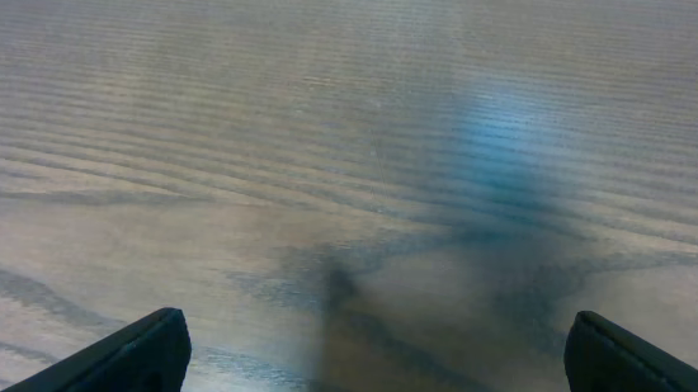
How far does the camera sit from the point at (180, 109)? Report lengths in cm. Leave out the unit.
24.0
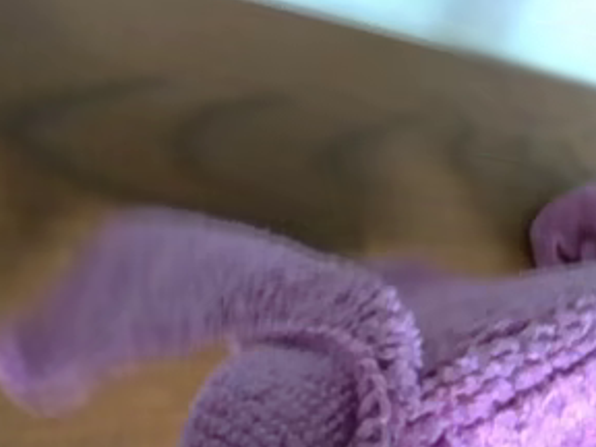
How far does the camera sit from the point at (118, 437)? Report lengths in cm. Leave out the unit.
30.3
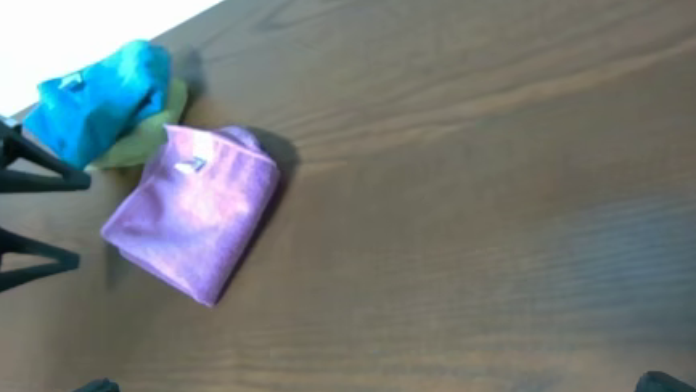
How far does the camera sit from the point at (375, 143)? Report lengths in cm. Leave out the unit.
40.5
